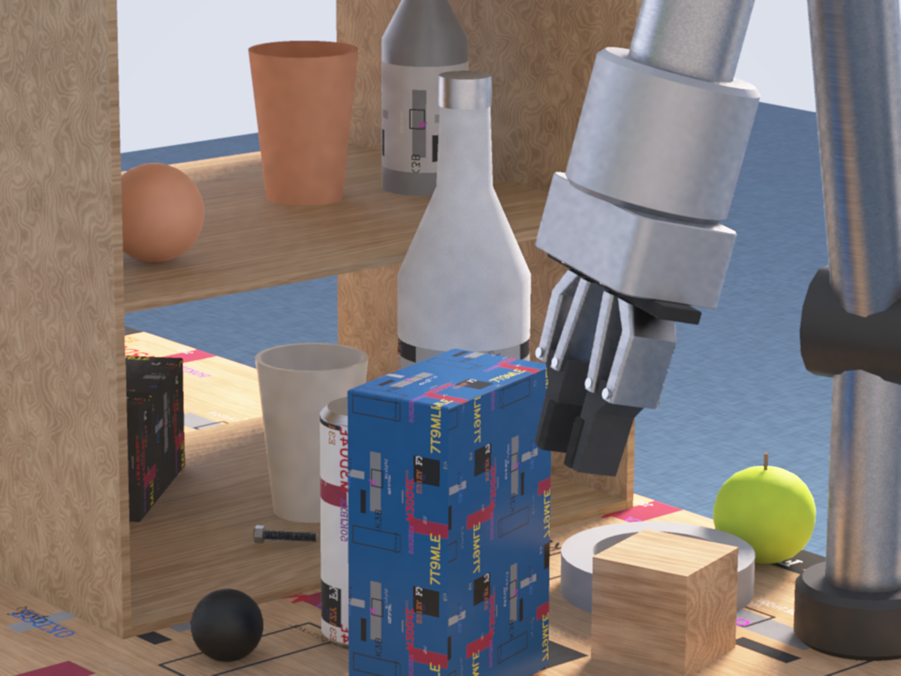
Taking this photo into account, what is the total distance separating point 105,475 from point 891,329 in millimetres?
437

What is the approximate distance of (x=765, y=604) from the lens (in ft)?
5.813

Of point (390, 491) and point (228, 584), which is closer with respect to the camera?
point (390, 491)

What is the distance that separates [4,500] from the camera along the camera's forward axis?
5.870 ft

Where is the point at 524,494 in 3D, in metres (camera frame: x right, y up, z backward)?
(0.039, -0.083, -1.623)

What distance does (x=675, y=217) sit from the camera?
1.304m

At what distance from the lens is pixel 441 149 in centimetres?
173.5

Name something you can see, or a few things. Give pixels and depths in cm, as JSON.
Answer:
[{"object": "block", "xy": [664, 603], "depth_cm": 165.1}, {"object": "bolt", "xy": [282, 535], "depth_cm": 185.4}]

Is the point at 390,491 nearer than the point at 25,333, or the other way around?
the point at 390,491

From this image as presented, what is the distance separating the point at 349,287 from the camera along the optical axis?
213.6 centimetres

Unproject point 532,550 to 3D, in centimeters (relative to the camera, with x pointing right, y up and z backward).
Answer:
(4.4, -11.3, -163.9)

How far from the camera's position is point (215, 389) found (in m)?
2.213

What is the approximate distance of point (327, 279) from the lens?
19.494ft

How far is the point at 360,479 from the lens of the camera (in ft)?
5.207

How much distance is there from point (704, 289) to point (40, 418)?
1.812 ft

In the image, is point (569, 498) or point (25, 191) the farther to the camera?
point (569, 498)

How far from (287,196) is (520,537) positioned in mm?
371

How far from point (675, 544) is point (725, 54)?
0.451 m
